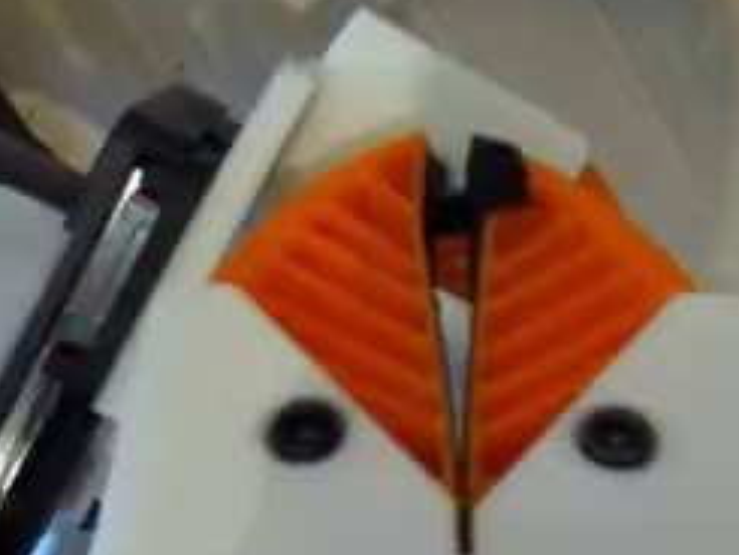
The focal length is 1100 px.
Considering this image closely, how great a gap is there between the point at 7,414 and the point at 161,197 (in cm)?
4.5

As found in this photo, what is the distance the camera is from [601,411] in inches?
5.33

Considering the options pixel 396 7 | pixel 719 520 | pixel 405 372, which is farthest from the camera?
pixel 396 7

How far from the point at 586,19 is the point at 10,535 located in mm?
244

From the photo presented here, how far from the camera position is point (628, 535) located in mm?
118

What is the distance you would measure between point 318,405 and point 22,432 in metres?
0.084

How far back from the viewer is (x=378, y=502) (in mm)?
123

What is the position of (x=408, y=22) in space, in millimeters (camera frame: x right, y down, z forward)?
(13, -87, 368)

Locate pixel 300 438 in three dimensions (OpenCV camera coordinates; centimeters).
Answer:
(-0.8, 1.9, 13.3)

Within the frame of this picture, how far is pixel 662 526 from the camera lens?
4.69 inches

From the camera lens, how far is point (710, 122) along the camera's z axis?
1.201ft

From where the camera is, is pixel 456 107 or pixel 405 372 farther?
pixel 456 107

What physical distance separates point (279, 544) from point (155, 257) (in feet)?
0.296

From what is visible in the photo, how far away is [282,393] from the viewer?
0.452 feet

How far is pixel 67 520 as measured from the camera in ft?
0.697

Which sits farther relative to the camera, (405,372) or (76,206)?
(76,206)

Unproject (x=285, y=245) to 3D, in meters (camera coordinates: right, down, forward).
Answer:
(-0.012, -0.005, 0.164)

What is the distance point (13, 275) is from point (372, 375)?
0.077 metres

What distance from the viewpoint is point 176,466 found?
0.429ft

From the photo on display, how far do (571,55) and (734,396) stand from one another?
0.246 metres

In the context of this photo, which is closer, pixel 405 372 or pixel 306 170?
pixel 405 372

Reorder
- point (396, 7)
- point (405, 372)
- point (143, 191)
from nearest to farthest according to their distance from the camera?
point (405, 372) → point (143, 191) → point (396, 7)

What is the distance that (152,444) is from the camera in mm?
134
